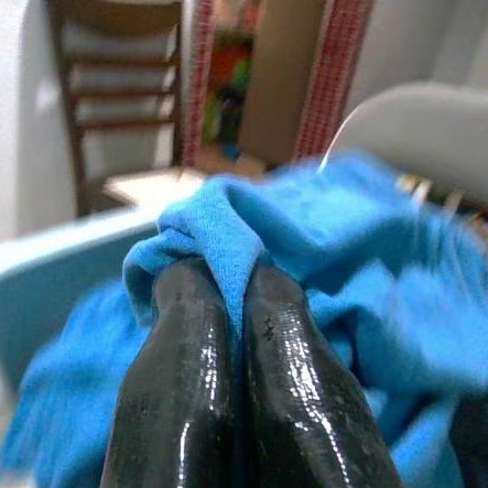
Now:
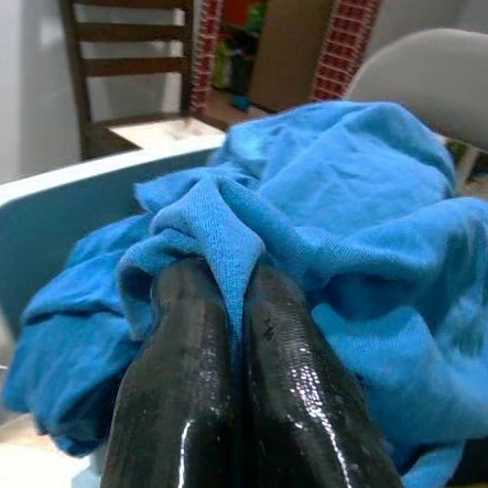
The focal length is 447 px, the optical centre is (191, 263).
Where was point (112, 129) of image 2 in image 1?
[107, 185]
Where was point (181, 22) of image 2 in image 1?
[171, 83]
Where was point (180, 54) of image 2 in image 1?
[170, 113]
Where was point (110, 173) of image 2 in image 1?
[108, 235]
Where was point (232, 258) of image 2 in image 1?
moved
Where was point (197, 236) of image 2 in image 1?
moved
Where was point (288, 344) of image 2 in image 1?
on the gripper
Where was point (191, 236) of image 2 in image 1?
moved
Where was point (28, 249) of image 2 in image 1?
[28, 313]
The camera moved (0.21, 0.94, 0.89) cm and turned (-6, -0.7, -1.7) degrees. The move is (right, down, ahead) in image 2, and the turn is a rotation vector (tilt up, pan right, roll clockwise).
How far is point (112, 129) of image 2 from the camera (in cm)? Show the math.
Same point in image 1: (107, 185)
Lens distortion: small
Corrected for the turn = (107, 185) rotated by (6, 0.7, 1.7) degrees = (114, 133)
Shift in y = 133 - 129 = 4 px, too small to triangulate
Depth: about 109.0 cm
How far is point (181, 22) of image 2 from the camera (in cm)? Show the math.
Same point in image 1: (171, 83)
Lens distortion: small
Corrected for the turn = (171, 83) rotated by (6, 0.7, 1.7) degrees = (182, 26)
Shift in y = 26 - 22 = 4 px, too small to triangulate
Depth: about 123.6 cm
